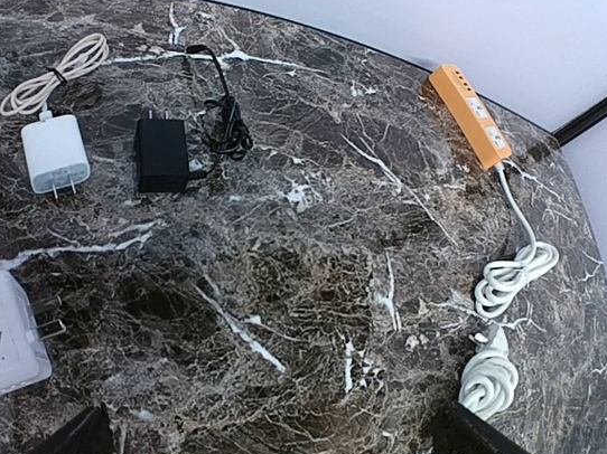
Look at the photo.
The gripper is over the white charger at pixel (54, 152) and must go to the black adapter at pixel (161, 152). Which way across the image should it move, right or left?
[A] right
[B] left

A

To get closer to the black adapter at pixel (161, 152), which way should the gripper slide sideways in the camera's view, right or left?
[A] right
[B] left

B

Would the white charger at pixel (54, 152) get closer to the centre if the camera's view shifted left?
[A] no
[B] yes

B

